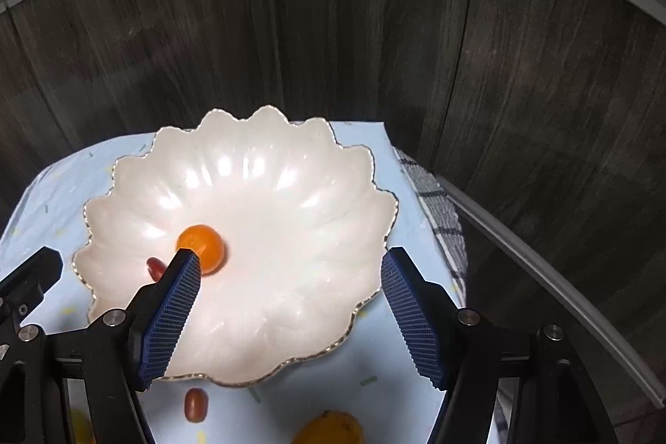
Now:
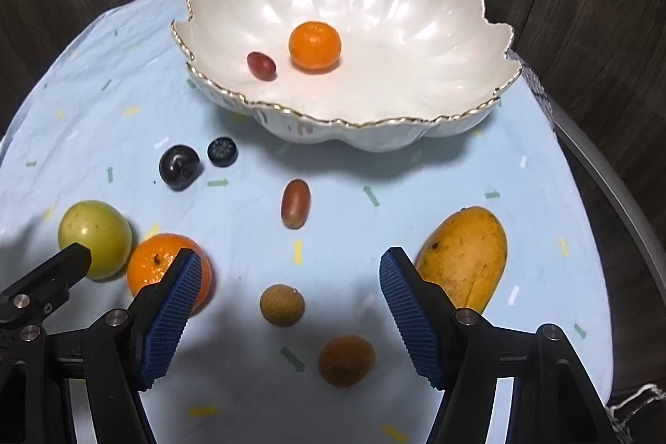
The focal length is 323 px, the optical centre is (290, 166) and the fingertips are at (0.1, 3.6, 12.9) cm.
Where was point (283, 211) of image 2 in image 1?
[185, 411]
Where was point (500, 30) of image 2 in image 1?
[384, 199]
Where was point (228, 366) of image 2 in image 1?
out of view
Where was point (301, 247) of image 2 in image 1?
[203, 437]
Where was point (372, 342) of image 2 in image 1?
out of view
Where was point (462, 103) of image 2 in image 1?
[335, 304]
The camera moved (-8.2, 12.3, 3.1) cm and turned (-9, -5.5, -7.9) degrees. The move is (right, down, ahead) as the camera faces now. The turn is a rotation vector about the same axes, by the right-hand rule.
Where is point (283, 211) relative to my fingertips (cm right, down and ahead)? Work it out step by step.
Same point in image 1: (185, 411)
Lens distortion: too large to triangulate
Depth ~ 19.2 cm
Right of the camera = (x - centre x) * depth / focal length = (283 - 290) * 19.2 / 323 = -0.4 cm
Down from the camera = (y - centre y) * depth / focal length = (211 - 166) * 19.2 / 323 = 2.7 cm
Offset = (right, down, depth) - fingertips = (-0.4, 2.7, 19.2) - (0.1, 3.6, 12.9) = (-0.5, -0.9, 6.3) cm
Would closing now pinch that exact spot? no
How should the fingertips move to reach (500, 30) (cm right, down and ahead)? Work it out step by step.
Same point in image 1: (384, 199)
Lens distortion: too large to triangulate
Depth ~ 21.9 cm
Right of the camera ~ 18.4 cm
Down from the camera ~ -12.0 cm
Offset = (right, down, depth) - fingertips = (18.4, -12.0, 21.9) - (0.1, 3.6, 12.9) = (18.3, -15.6, 9.0) cm
Would closing now pinch that exact spot? no
